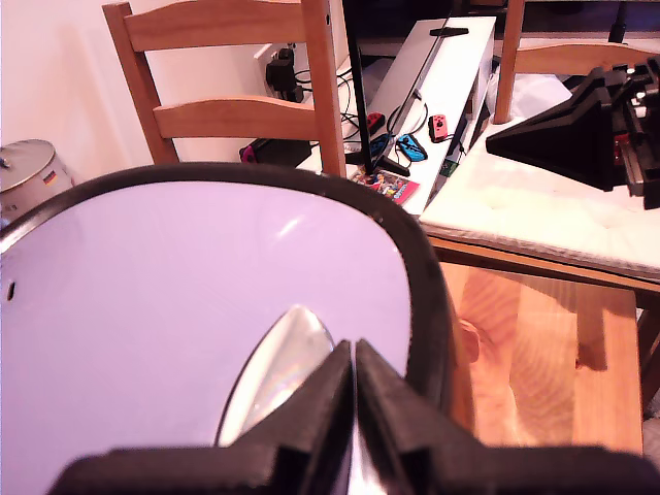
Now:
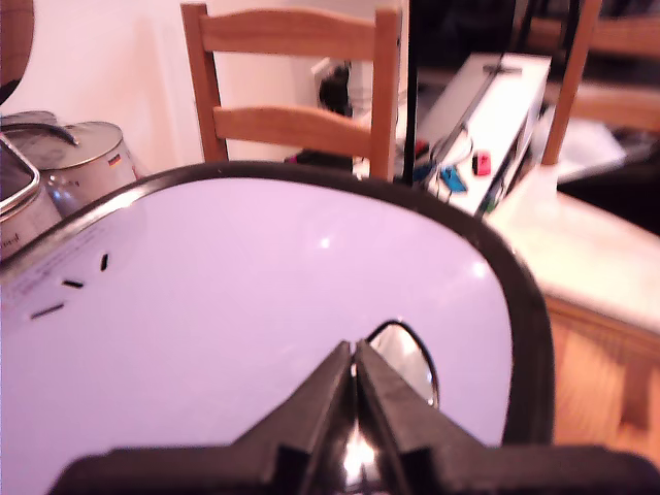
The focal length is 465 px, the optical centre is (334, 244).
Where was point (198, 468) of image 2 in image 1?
on the gripper
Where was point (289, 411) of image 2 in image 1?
on the gripper
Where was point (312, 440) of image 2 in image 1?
on the gripper
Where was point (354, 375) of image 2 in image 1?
moved
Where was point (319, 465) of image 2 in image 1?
on the gripper
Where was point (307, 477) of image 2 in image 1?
on the gripper
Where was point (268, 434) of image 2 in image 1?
on the gripper
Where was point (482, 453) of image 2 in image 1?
on the gripper
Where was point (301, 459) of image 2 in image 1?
on the gripper
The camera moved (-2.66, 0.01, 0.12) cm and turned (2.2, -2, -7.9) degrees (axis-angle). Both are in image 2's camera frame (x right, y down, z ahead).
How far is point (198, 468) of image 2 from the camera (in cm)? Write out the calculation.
Same point in image 1: it moves with the camera, so can't triangulate
Depth ≈ 5.6 cm
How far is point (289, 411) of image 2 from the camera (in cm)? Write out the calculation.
Same point in image 1: it moves with the camera, so can't triangulate
Depth ≈ 9.2 cm
